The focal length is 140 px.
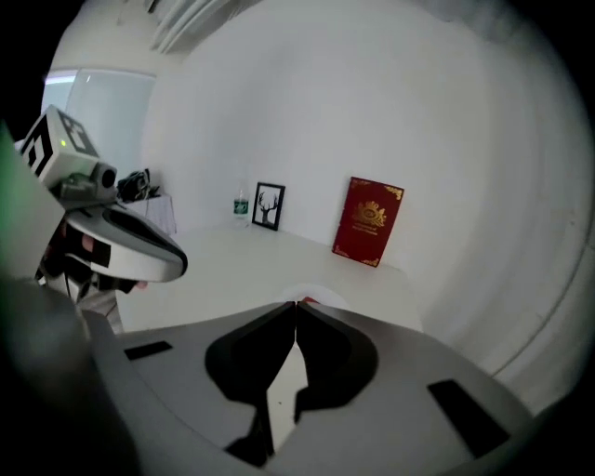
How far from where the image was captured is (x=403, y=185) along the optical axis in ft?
1.261

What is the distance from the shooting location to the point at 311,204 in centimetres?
55.2

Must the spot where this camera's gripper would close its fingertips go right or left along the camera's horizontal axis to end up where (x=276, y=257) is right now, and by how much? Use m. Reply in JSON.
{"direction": "left", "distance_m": 0.054}

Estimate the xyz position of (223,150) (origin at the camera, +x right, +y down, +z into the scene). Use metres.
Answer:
(-0.426, -0.490, 0.693)

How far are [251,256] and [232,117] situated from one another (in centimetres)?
77.3

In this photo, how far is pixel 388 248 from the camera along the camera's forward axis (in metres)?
0.458

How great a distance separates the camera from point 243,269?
13.37 inches

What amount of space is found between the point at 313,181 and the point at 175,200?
1.477 m

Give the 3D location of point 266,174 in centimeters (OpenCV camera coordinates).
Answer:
(-14.1, -27.7, 61.2)

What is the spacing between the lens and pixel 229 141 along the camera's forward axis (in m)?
0.659

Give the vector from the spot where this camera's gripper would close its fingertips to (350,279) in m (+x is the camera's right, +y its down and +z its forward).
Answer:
(0.155, 0.073, 0.262)

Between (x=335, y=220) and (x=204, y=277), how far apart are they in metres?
0.457

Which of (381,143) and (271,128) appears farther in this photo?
(271,128)

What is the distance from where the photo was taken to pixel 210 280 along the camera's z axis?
27.9cm

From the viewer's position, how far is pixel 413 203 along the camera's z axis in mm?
383

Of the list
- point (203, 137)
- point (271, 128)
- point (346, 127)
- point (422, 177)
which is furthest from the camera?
point (203, 137)

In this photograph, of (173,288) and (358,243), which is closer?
(173,288)

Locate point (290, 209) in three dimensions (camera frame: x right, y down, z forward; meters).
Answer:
(-0.028, -0.107, 0.601)

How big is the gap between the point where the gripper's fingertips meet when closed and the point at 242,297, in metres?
0.195

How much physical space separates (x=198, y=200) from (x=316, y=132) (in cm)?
94.6

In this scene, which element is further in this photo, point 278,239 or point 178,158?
point 178,158

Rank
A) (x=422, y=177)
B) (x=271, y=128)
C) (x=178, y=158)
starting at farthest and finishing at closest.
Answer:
(x=178, y=158) → (x=271, y=128) → (x=422, y=177)

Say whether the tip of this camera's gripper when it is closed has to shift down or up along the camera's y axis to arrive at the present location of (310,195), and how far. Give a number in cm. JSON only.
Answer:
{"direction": "up", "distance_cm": 20.7}

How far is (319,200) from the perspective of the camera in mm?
534

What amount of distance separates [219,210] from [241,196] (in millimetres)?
365

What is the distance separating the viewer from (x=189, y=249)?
1.226ft

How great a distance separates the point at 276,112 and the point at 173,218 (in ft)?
5.087
